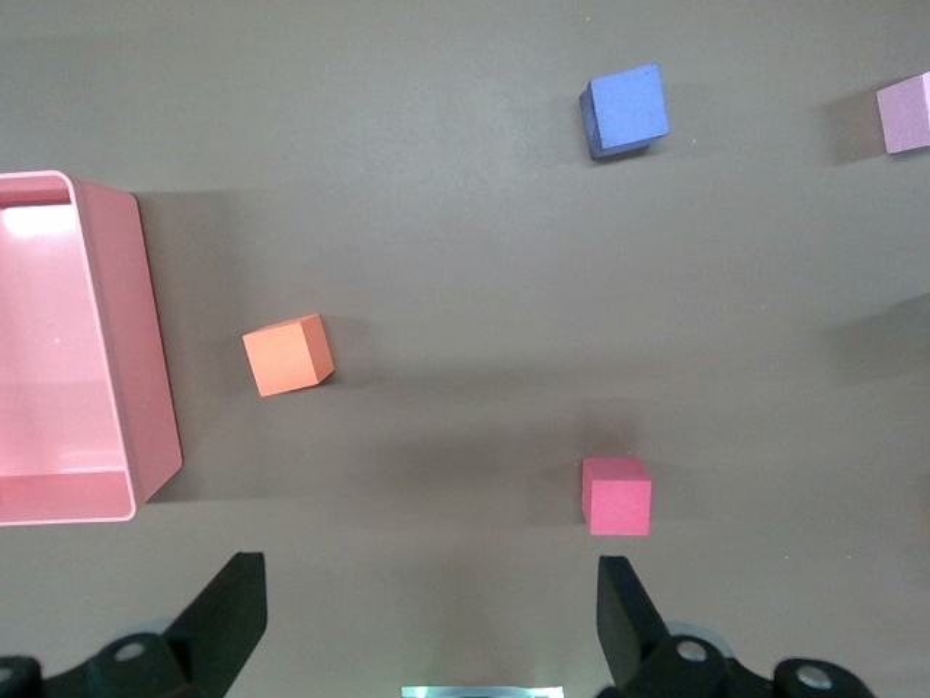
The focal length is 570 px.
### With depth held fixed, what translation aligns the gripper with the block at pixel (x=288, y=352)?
left by 0.163 m and up by 0.032 m

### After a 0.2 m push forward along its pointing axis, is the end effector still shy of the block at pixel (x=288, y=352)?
yes

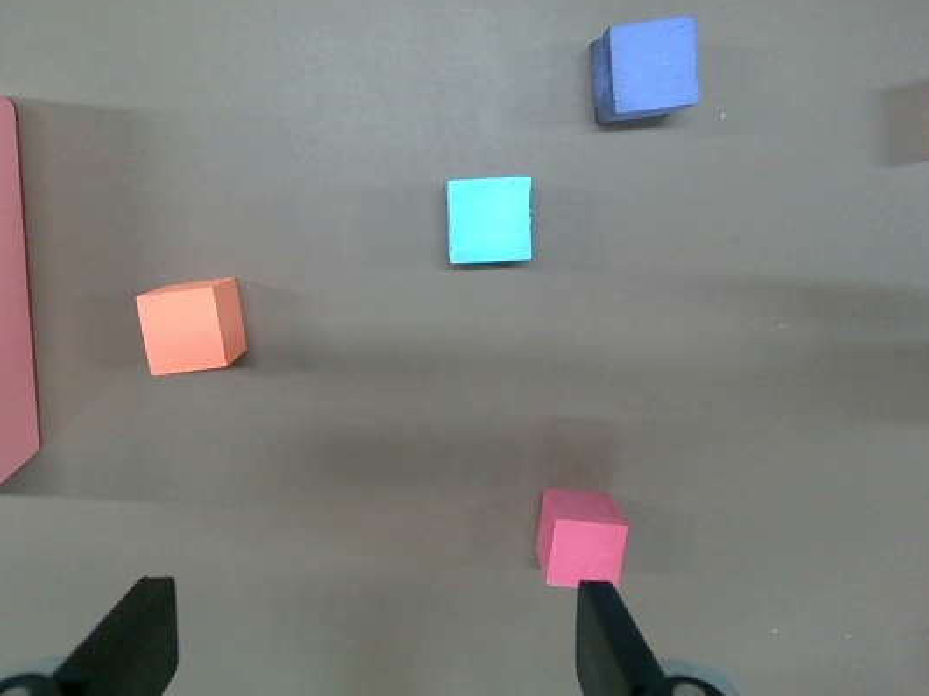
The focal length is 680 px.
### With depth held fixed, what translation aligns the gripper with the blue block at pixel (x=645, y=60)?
right by 0.163 m and up by 0.227 m

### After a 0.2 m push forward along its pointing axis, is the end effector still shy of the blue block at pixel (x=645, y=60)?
yes

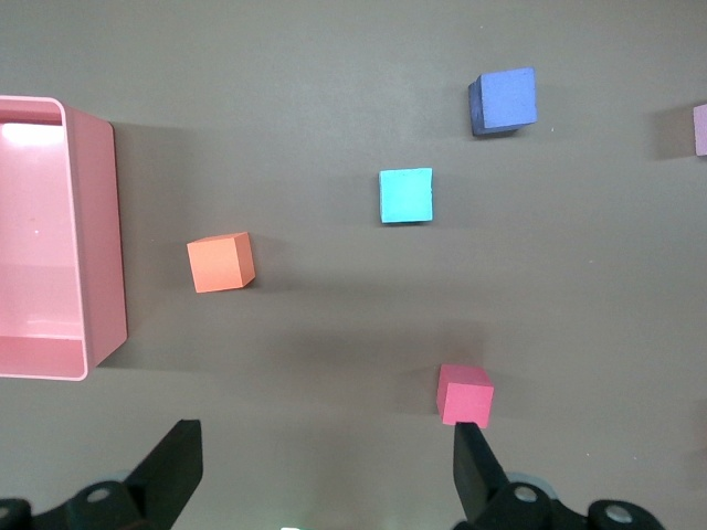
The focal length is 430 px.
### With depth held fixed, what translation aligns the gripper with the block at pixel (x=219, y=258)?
left by 0.157 m and up by 0.044 m

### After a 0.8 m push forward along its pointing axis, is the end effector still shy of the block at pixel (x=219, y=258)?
no

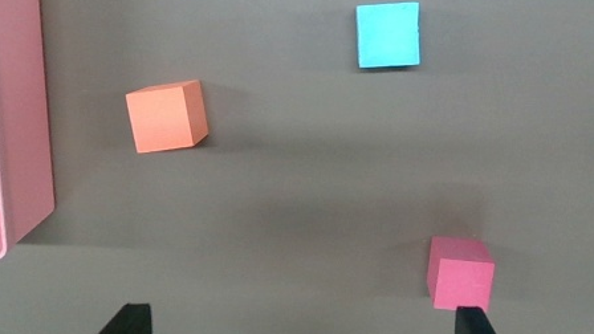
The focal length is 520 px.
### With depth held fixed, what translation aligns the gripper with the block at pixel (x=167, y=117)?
left by 0.162 m and up by 0.037 m

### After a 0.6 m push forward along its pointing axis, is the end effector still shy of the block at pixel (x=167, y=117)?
no

